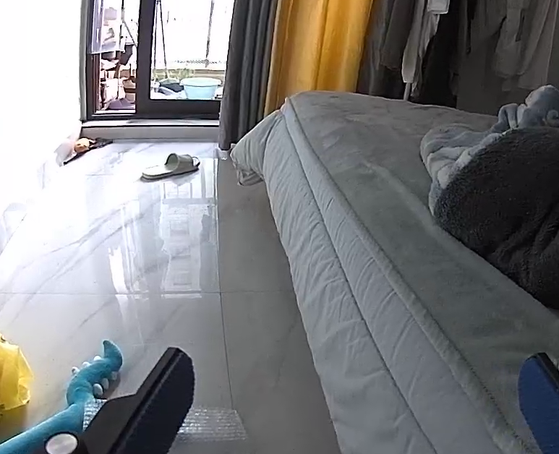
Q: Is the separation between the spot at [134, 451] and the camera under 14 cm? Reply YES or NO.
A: YES
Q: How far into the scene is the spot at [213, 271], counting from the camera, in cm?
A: 121.1 cm
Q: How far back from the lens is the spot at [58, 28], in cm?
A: 159.4 cm
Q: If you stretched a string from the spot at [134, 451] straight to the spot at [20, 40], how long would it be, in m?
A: 1.594 m
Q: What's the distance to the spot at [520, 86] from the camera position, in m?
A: 1.977 m
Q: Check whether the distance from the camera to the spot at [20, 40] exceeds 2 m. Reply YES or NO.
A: NO
